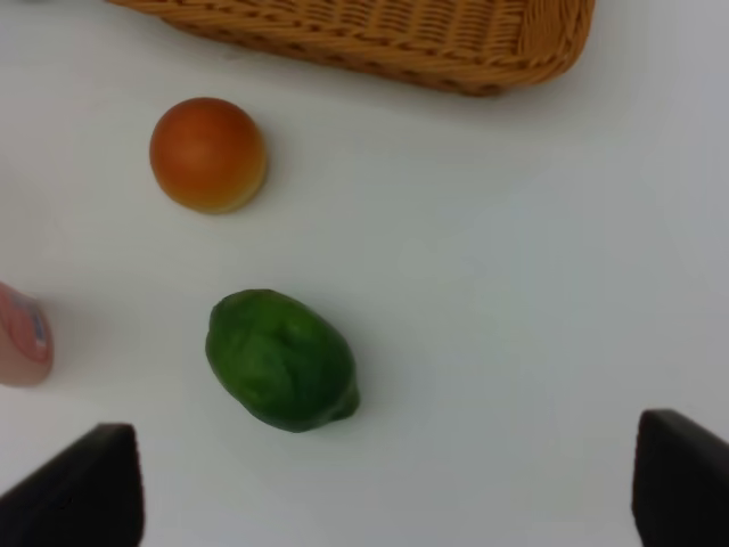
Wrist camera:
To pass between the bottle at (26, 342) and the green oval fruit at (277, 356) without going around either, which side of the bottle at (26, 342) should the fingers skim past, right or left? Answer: right
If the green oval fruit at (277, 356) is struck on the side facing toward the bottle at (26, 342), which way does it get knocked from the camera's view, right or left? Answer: right
